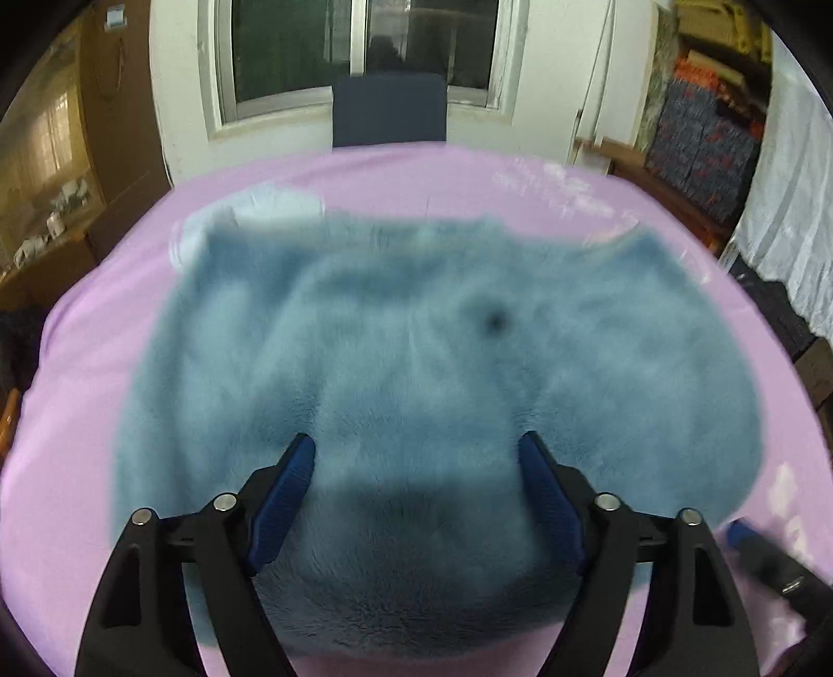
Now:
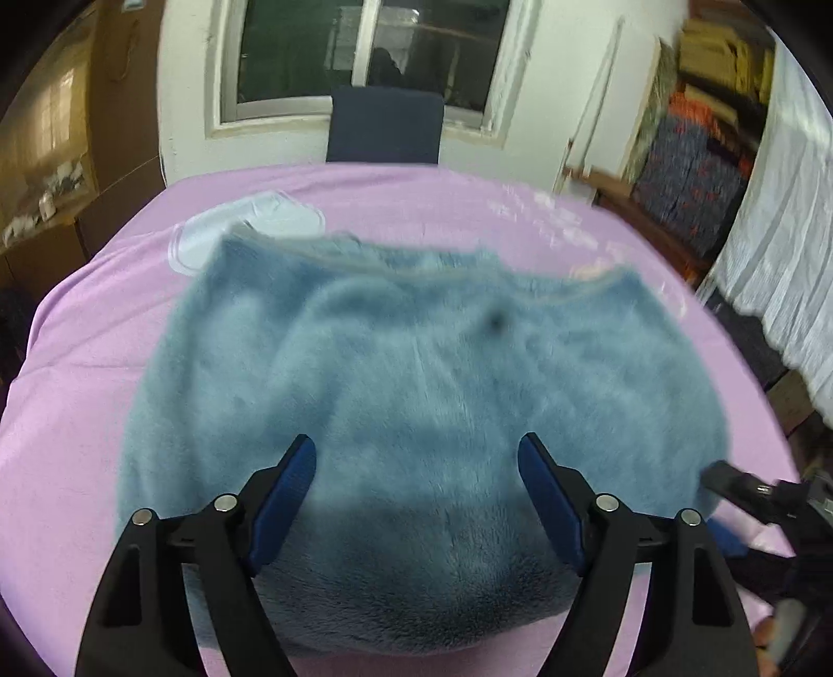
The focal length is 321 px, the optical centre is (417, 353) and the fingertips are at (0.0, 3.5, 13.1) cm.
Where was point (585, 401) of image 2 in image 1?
[601, 377]
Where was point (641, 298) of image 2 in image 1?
[661, 262]
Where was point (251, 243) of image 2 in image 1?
[235, 232]
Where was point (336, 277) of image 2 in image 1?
[322, 259]
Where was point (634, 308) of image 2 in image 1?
[654, 272]
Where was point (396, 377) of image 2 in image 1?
[387, 360]
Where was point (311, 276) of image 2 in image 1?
[297, 260]
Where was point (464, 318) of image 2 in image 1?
[463, 291]
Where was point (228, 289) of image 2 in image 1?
[215, 280]
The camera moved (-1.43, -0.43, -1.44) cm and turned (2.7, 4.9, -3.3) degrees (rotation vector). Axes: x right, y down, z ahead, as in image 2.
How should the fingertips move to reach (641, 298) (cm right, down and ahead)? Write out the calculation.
In image 1: (661, 262)
Lens distortion: too large to triangulate
Depth ~ 19.8 cm
Right of the camera ~ 17.0 cm
Down from the camera ~ -4.2 cm
Offset = (right, down, depth) - fingertips = (17.0, -4.2, 19.8) - (0.0, 3.5, 13.1) = (17.0, -7.7, 6.7) cm
Would closing now pinch that exact spot? no
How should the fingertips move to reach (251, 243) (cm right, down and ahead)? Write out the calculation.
In image 1: (235, 232)
Lens distortion: too large to triangulate
Depth ~ 14.8 cm
Right of the camera ~ -8.8 cm
Down from the camera ~ -5.8 cm
Offset = (right, down, depth) - fingertips = (-8.8, -5.8, 14.8) - (0.0, 3.5, 13.1) = (-8.8, -9.3, 1.7) cm
Would closing now pinch that exact spot? no
